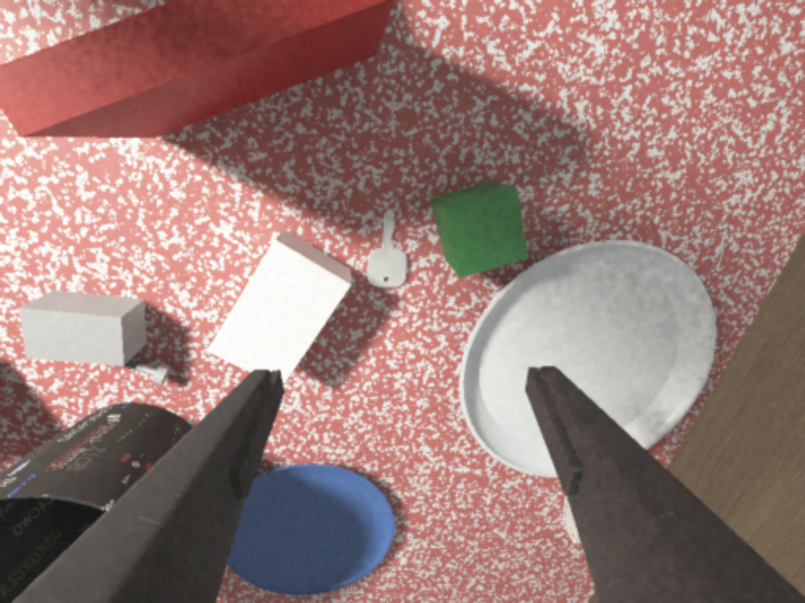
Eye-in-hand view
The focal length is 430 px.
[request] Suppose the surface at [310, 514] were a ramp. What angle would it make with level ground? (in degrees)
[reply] 0°
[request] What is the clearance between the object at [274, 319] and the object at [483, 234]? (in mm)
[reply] 63 mm
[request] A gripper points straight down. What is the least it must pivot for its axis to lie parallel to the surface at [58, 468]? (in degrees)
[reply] 10°
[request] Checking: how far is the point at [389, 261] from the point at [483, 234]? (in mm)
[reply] 70 mm
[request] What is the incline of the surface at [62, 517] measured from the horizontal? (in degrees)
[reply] 79°
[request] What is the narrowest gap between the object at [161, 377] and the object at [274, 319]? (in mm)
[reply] 43 mm
